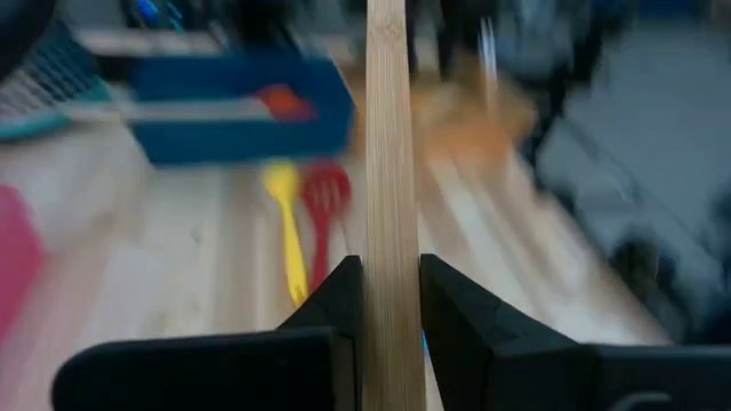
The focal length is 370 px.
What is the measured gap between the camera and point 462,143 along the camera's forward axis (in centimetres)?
55.6

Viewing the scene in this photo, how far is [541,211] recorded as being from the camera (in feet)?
1.52

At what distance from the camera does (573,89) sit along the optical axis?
0.73 meters

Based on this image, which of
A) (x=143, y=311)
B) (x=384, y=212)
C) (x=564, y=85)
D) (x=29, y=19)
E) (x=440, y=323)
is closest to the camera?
(x=440, y=323)

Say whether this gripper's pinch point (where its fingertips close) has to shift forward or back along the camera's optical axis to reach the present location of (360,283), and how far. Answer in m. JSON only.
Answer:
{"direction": "back", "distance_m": 0.025}

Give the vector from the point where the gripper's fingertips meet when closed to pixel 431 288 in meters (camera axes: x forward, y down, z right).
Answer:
(-0.021, 0.000, 0.005)

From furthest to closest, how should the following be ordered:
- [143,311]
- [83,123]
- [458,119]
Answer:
[458,119] > [83,123] > [143,311]

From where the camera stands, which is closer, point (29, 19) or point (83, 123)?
point (29, 19)

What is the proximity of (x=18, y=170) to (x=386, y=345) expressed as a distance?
1.623 feet

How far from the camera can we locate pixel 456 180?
1.601 ft

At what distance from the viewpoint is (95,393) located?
36 millimetres

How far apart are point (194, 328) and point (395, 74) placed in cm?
26.8

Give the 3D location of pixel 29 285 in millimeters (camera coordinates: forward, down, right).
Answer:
(303, 64, -280)

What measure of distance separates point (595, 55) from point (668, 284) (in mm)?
510

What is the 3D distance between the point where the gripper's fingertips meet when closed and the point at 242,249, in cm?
28.4

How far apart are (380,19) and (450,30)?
1.012 feet

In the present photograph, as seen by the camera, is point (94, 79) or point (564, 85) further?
point (564, 85)

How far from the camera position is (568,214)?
467mm

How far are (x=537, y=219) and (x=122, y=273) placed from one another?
17.50 inches

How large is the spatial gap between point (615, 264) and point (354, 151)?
330mm

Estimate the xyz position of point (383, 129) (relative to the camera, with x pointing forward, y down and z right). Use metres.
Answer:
(0.117, -0.025, 0.005)

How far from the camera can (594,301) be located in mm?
370

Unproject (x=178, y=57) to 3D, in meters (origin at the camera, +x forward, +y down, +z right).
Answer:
(0.507, -0.209, -0.261)

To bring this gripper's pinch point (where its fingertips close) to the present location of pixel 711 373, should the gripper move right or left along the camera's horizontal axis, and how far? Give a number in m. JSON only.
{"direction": "right", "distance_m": 0.024}

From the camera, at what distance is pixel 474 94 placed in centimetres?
63.7

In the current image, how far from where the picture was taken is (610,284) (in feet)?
1.28

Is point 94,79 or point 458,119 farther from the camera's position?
point 458,119
